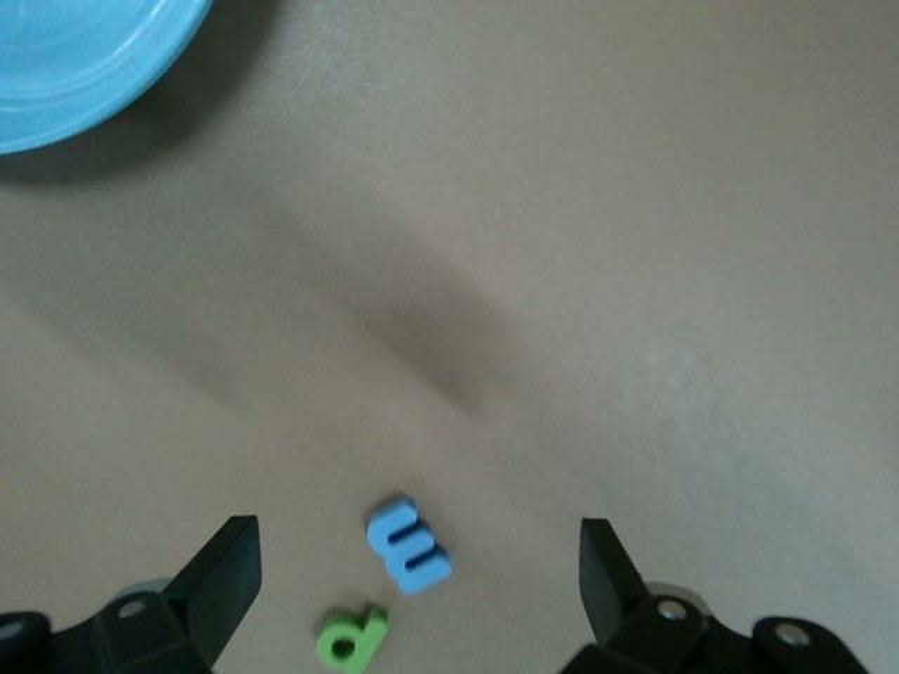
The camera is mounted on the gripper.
Query: Going 0.6 in along the direction the fingers point: short of the blue plate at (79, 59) still? True or false?
Result: True.
Query: How far should the hand move laterally to line up with the blue plate?
Result: 5 in to the left.
Query: As the gripper's camera sees it, which way, up or down, to aim at the blue plate?
Result: The gripper should go up.
